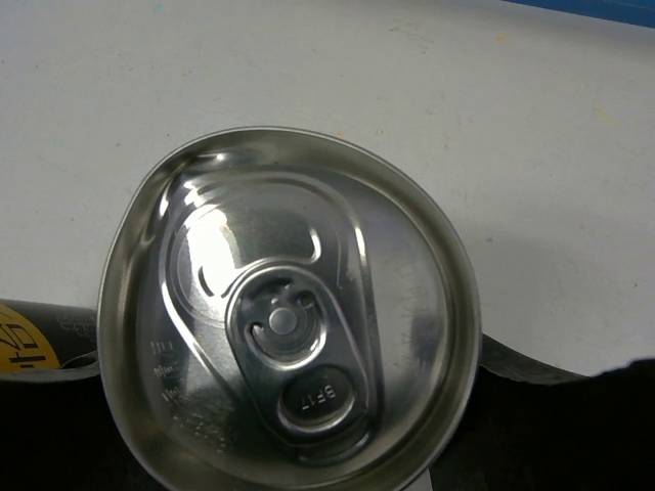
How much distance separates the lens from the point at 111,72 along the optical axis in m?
0.236

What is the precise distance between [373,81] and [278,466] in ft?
0.683

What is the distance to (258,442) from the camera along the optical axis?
0.058 metres

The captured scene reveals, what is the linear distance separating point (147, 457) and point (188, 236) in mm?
52

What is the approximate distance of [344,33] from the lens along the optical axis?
0.235 metres

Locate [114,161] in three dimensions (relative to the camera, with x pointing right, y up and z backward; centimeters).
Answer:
(-12.4, 4.6, -22.3)

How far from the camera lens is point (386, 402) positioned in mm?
31

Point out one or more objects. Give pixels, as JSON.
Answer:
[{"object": "held can", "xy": [292, 307]}]

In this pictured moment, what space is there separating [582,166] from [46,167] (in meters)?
0.294

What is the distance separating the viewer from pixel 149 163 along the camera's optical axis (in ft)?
0.728

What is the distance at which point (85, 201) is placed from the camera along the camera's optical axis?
219 mm

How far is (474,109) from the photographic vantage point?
0.221 meters

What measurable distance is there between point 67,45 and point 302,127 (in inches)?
6.13

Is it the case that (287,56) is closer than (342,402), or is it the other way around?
(342,402)

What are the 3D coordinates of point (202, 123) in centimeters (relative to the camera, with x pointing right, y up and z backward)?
(-7.5, 6.8, -22.6)

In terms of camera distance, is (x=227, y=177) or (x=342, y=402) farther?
(x=227, y=177)

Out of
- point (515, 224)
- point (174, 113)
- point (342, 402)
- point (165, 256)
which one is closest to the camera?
point (342, 402)

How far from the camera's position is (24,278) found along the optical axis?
0.211 m
